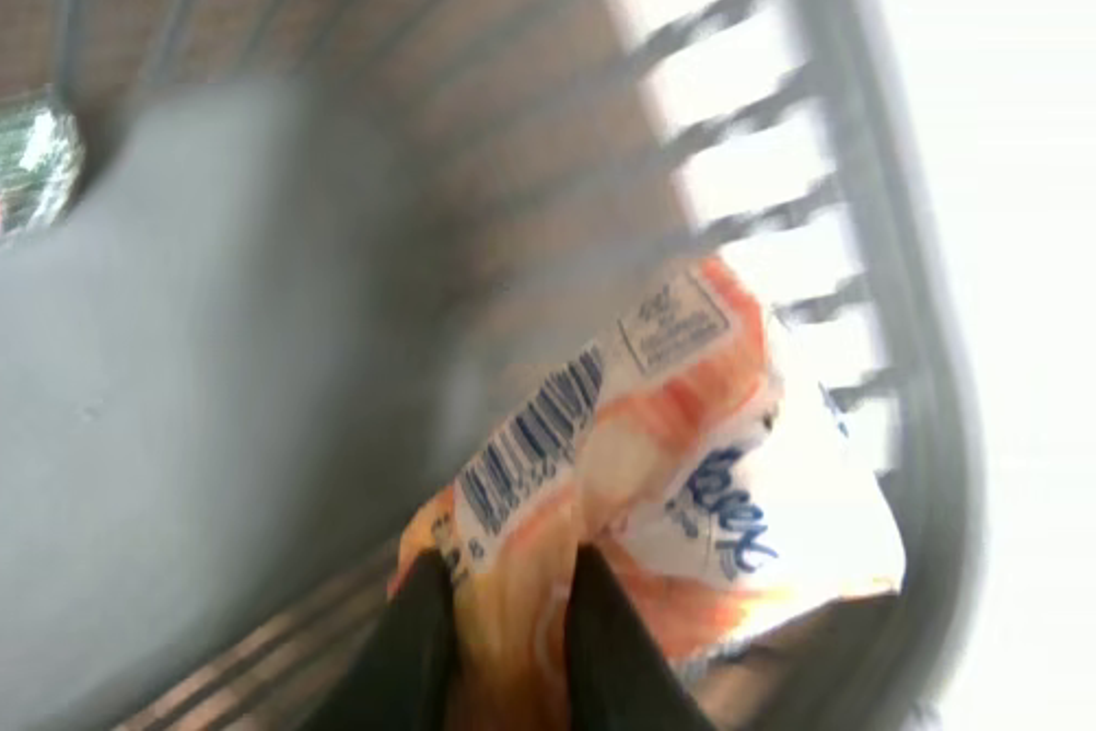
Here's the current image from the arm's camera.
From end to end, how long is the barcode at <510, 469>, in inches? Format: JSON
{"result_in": 0.9}
